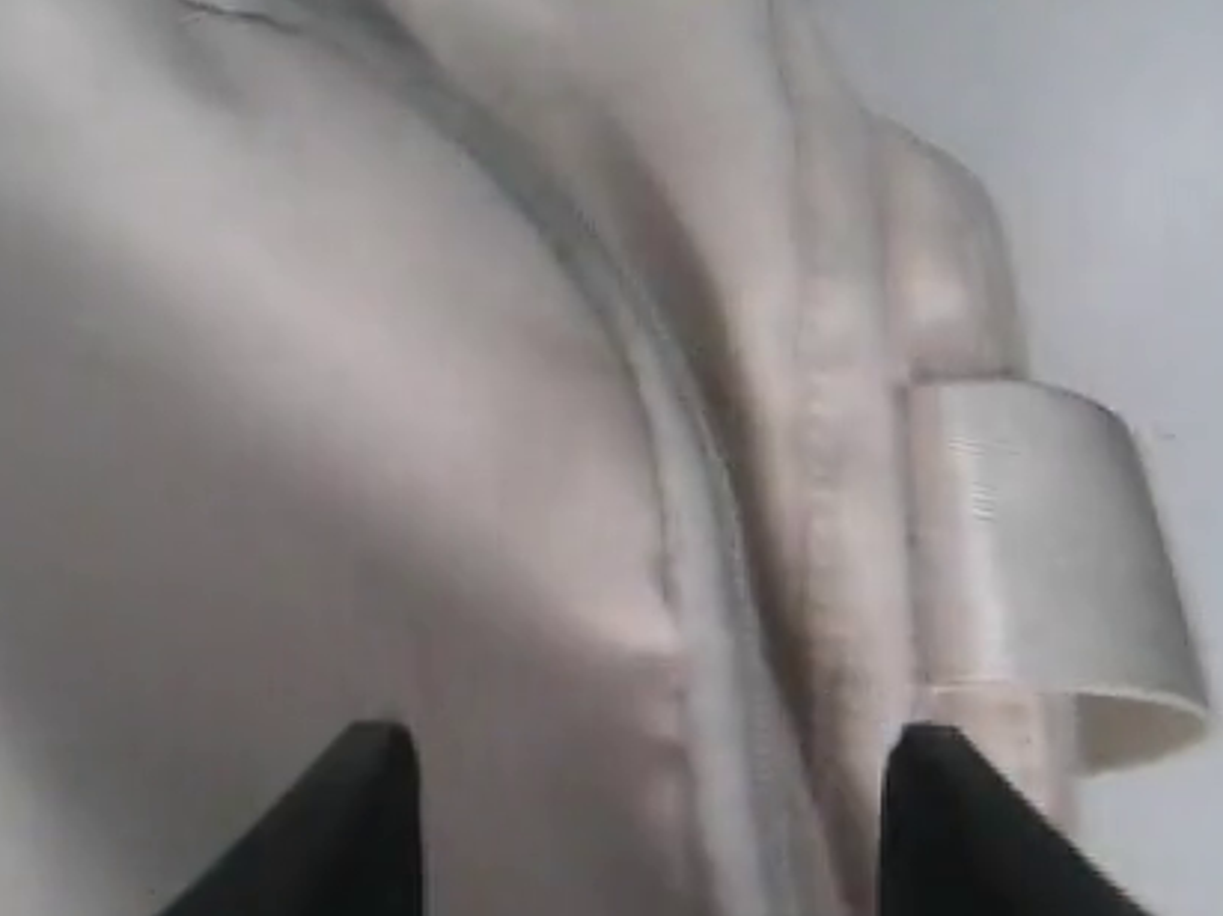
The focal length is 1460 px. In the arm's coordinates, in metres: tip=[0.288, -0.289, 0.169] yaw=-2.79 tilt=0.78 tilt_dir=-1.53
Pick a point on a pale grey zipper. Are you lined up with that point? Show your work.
Pale grey zipper: pixel (715, 688)
Spot straight below the gripper: (548, 872)
Gap right in the picture ~ 0.018 m
Gap up in the picture ~ 0.020 m
Picture right, in the arm's axes = (cos(yaw), sin(yaw)) = (cos(-2.79), sin(-2.79)) = (-0.939, -0.344)
Picture up, in the arm's axes = (-sin(yaw), cos(yaw)) = (0.344, -0.939)
Move = gap right * picture right + gap up * picture up = 0.018 * (-0.939, -0.344) + 0.020 * (0.344, -0.939) = (-0.010, -0.025) m
Target = tip + move = (0.288, -0.289) + (-0.010, -0.025) = (0.278, -0.314) m
Distance to move = sqrt((-0.010)**2 + (-0.025)**2) = 0.027 m
Lined up (within 0.02 m)? 0.027 >= 0.02, so no
